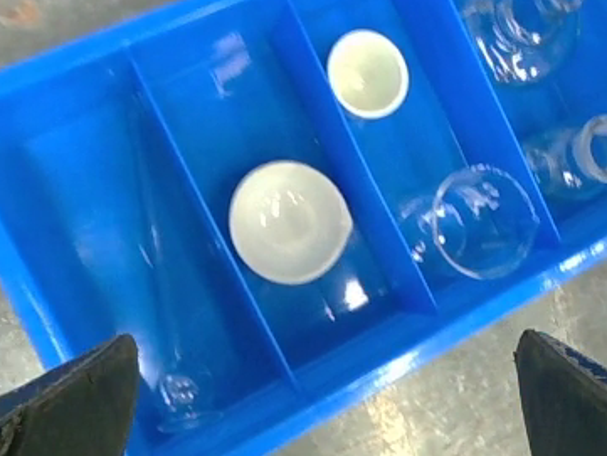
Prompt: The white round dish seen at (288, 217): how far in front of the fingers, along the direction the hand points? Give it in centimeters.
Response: 16.9 cm

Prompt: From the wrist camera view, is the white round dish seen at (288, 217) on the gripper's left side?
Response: yes

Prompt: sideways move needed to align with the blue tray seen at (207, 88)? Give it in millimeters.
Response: 69 mm left

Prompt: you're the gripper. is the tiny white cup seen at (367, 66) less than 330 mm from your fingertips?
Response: yes

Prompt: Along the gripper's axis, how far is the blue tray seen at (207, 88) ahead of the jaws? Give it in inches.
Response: 9.2 in

